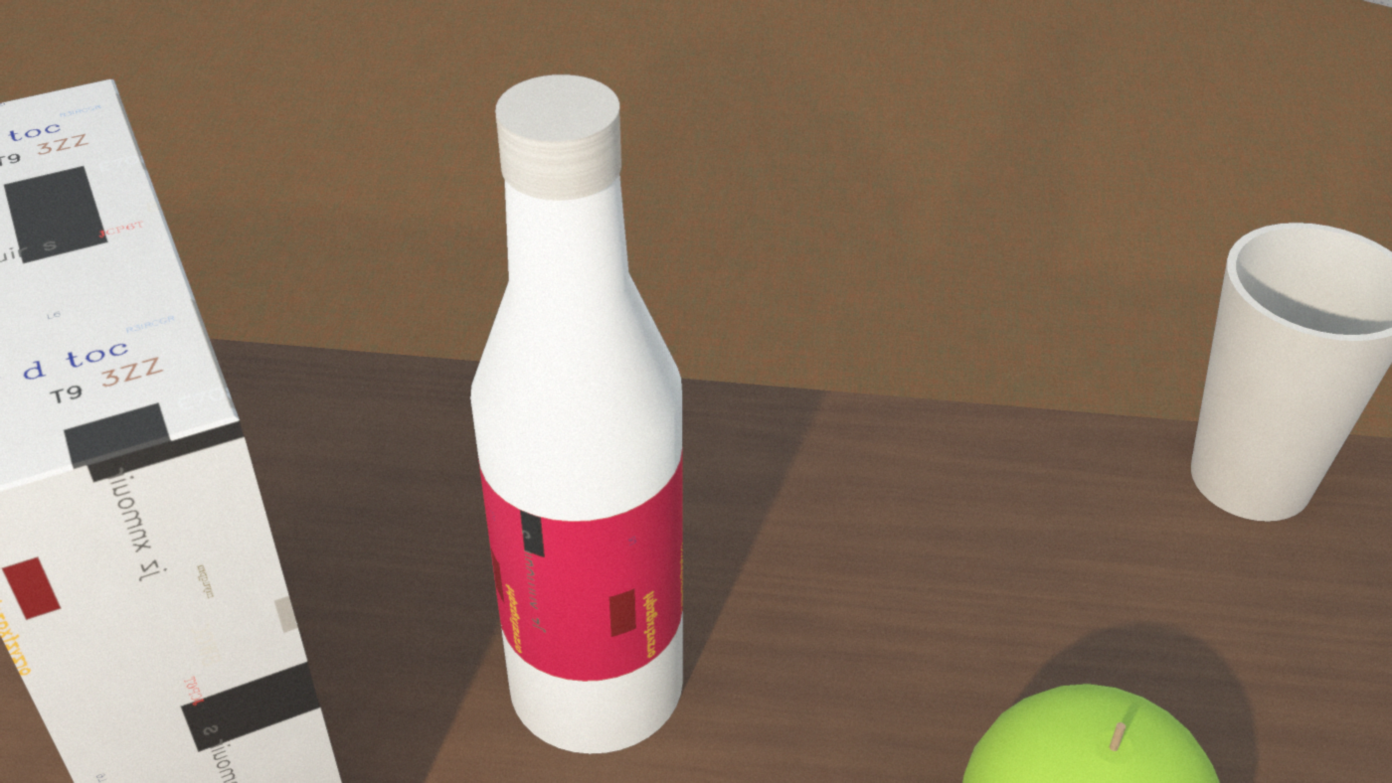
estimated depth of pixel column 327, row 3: 2.49 meters
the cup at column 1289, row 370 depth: 0.52 meters
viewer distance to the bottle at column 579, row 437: 0.40 meters
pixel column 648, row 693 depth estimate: 0.49 meters
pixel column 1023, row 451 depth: 0.60 meters
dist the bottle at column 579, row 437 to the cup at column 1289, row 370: 0.26 meters
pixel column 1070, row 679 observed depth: 0.52 meters
